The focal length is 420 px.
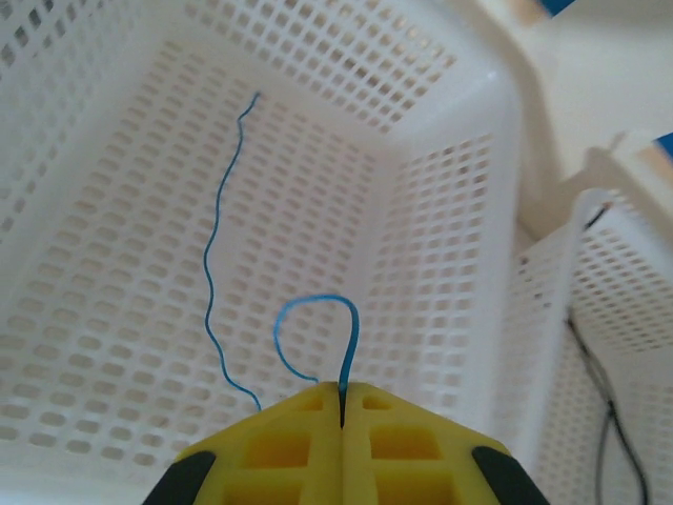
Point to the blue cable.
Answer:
[205,262]

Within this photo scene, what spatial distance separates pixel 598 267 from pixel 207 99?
33.3cm

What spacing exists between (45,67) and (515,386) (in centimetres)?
28.7

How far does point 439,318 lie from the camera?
9.27 inches

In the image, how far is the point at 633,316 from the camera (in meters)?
0.37

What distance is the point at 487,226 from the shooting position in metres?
0.24

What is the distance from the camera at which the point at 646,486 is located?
0.36 m

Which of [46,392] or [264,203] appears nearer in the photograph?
[46,392]

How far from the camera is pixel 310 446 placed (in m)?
0.07

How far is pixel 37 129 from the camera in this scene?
0.638ft

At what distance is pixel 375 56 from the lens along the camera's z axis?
0.28 metres

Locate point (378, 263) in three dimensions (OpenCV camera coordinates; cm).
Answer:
(2.9, 0.8, 29.2)

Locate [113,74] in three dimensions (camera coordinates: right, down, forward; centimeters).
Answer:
(-13.0, -10.3, 23.8)

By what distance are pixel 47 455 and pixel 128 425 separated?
3.5 cm

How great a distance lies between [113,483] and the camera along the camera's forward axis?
203 mm

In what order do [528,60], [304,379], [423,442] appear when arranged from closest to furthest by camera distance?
[423,442], [304,379], [528,60]

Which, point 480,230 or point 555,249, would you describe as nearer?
point 480,230

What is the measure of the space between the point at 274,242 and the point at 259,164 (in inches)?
2.13
